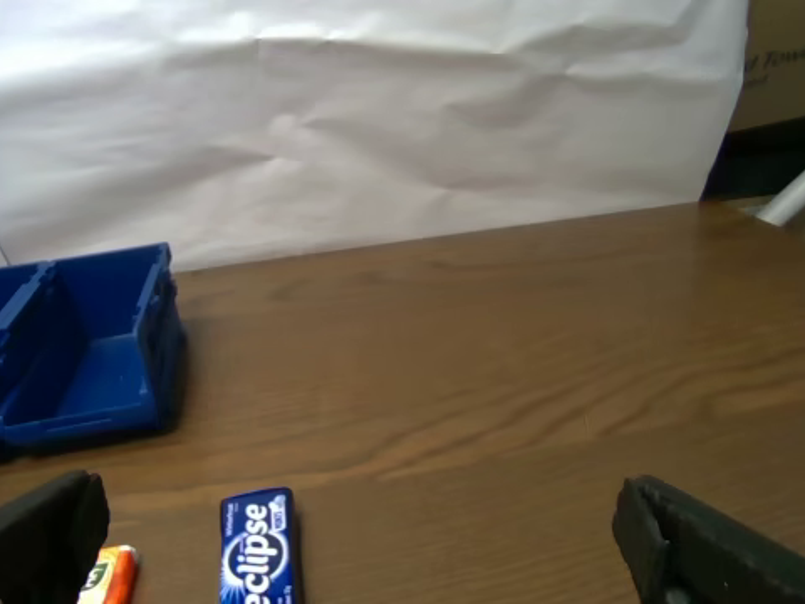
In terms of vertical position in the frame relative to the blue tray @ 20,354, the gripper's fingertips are further down.
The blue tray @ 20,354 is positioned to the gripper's left.
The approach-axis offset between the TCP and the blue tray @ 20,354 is 235 millimetres.
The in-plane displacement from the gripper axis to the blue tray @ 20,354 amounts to 240 millimetres left and 131 millimetres down.
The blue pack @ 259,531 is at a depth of 275 millimetres.
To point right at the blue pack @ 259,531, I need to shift 56 millimetres left and 155 millimetres down.
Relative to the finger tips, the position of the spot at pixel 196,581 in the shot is lower.
